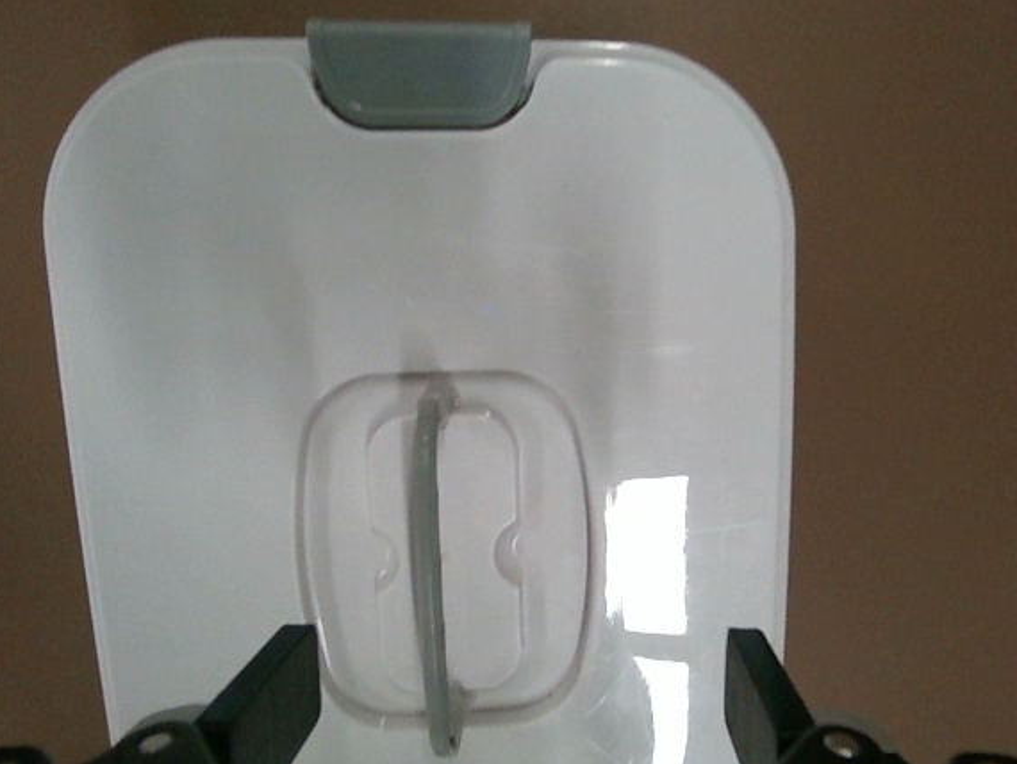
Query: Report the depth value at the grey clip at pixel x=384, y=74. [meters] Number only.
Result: 0.199
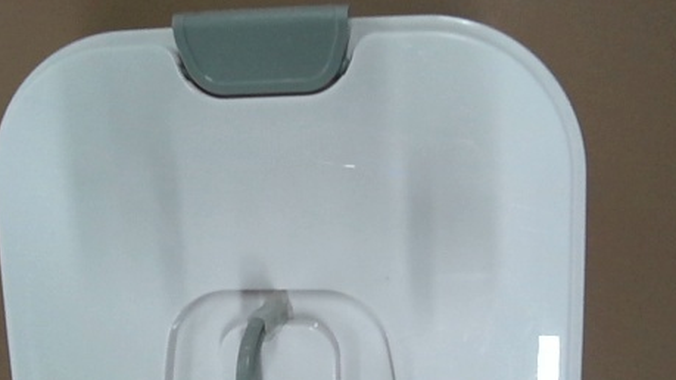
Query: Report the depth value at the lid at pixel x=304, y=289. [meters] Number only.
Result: 0.225
